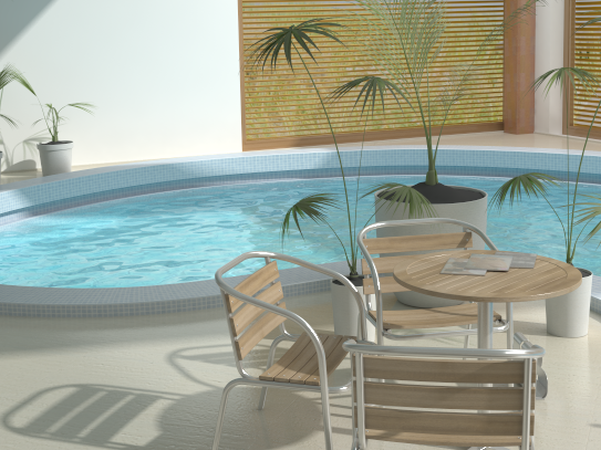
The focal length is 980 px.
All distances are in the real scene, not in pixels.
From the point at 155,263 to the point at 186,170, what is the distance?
138 inches

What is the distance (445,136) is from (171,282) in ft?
23.4

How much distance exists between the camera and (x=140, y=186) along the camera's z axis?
11177mm

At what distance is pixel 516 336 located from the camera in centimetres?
460

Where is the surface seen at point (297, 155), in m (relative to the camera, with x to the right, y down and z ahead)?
(-0.04, -0.85, 11.88)

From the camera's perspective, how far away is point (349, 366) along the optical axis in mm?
4872

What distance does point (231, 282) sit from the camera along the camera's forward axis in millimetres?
6123

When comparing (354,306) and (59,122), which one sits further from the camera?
(59,122)

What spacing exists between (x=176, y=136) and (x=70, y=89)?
1.45 meters

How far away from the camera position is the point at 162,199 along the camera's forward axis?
1086 centimetres

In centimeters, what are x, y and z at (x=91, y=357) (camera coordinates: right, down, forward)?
(-107, 68, 505)

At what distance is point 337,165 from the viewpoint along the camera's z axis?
12.0 meters

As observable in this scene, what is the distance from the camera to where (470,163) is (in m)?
11.9

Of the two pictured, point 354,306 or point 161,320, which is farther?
point 161,320

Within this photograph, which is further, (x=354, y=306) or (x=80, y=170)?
(x=80, y=170)

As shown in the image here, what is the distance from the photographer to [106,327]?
5.53 metres

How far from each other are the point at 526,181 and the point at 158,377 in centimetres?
215

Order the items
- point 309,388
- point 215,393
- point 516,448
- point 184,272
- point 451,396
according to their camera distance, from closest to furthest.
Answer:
1. point 451,396
2. point 309,388
3. point 516,448
4. point 215,393
5. point 184,272

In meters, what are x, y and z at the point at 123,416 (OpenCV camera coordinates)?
(-0.77, 0.83, 4.31)

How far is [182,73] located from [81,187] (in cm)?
229

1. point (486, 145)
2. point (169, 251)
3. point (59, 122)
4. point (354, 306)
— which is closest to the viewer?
point (354, 306)

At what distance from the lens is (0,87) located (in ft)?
34.0

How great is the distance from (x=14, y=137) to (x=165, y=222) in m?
2.79
